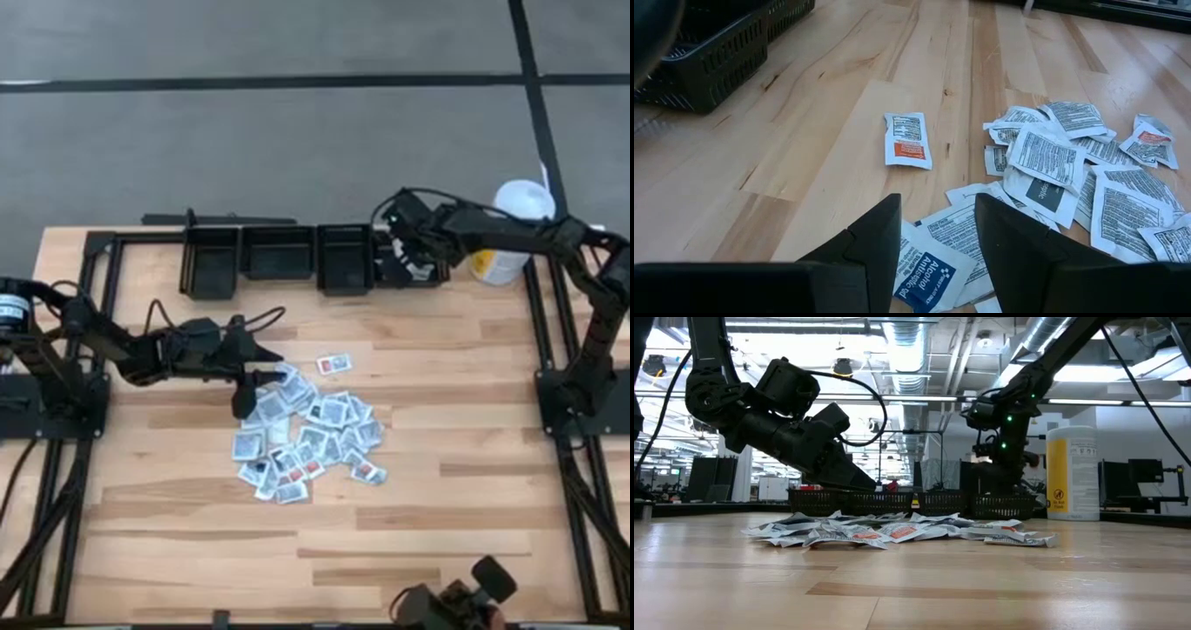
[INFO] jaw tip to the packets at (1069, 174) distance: 0.122 m
